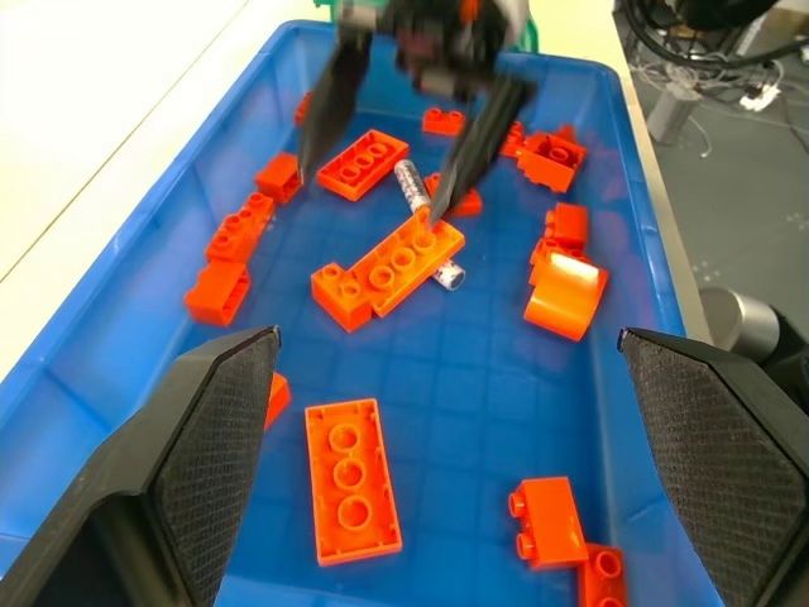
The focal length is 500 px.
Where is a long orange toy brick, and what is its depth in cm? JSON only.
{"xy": [352, 490], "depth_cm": 18.8}
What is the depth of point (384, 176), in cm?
32.4
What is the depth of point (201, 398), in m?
0.068
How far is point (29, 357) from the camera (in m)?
0.163
